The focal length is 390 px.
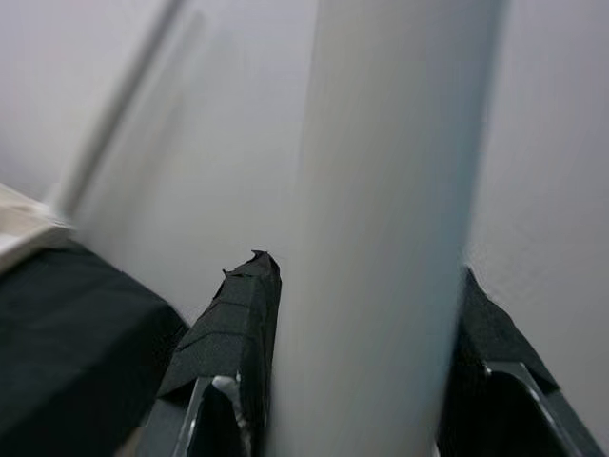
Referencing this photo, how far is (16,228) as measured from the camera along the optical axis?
43.5cm

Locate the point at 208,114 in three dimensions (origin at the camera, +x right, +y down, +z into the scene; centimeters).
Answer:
(-13.2, -15.3, 51.9)

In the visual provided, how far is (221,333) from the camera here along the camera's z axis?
64mm

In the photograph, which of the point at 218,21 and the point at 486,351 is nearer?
the point at 486,351

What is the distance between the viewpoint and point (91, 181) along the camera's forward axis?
19.55 inches

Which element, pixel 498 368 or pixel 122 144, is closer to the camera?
pixel 498 368

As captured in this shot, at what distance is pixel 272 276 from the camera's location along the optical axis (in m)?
0.08

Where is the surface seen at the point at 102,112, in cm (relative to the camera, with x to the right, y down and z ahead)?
(-24.9, -14.0, 46.6)

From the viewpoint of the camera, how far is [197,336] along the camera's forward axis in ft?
0.21

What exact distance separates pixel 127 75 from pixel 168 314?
1.033 ft

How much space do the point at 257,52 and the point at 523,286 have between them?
0.48 m

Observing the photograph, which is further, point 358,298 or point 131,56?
point 131,56

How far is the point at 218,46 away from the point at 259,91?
7.9 centimetres

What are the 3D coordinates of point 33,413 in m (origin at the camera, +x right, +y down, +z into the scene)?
(-0.207, 0.140, 0.291)

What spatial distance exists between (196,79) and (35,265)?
30.2cm

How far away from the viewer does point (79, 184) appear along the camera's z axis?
19.07 inches

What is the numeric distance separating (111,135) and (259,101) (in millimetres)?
191

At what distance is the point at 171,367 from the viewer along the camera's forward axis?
0.206 feet

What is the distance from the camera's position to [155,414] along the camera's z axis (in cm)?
5.7

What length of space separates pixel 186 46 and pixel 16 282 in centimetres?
34.6

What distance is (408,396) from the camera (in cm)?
6.3
